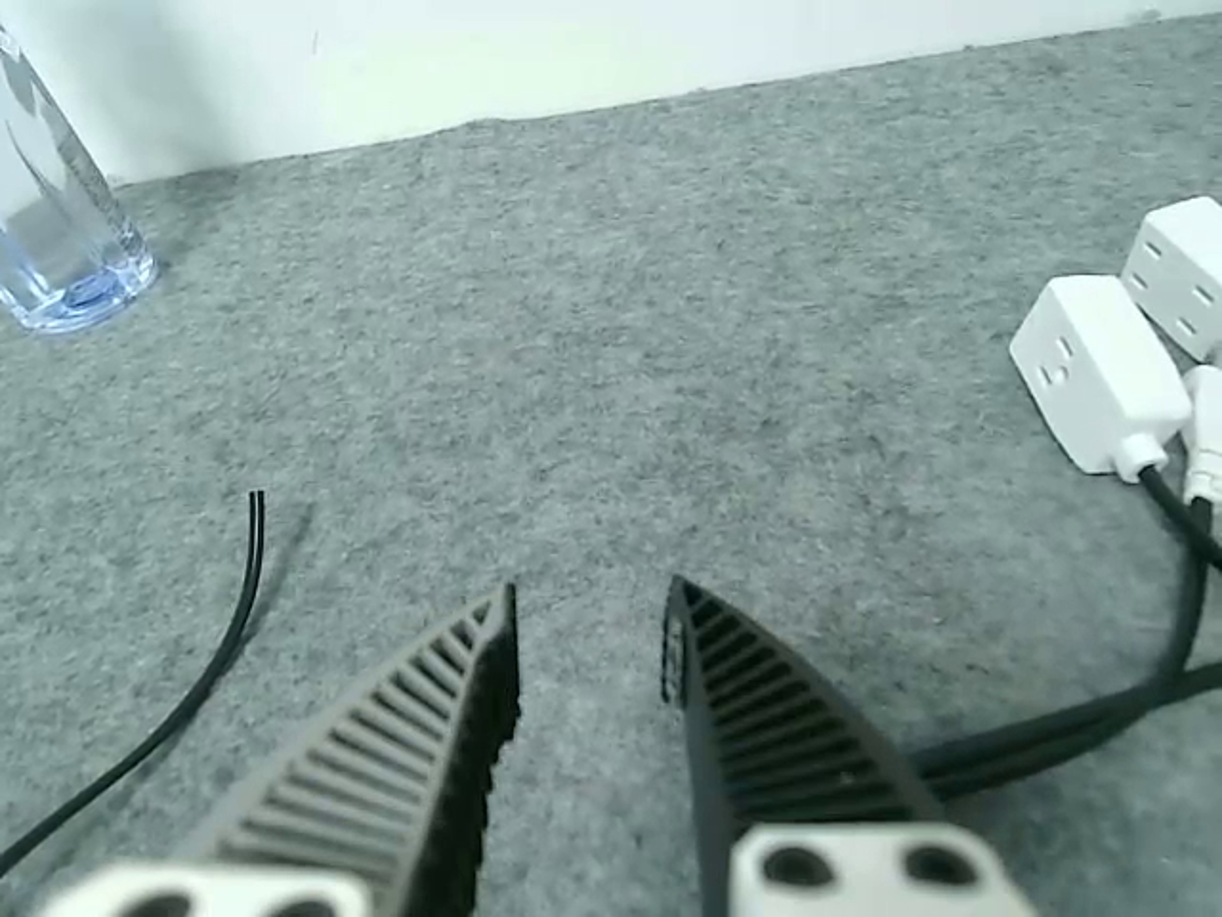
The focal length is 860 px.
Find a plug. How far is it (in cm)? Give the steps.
Location: (1100, 377)
Edge pixels: (1048, 283), (1149, 465)
Span in the image = sqrt((1149 - 1048)**2 + (465 - 283)**2) = 208 px
Actual span ~ 5.6 cm
Distance from the camera = focal length * actual span / span in the image = 860 * 5.6 / 208 = 23.2 cm
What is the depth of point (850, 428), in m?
0.256
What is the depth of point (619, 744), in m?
0.201
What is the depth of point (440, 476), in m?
0.269
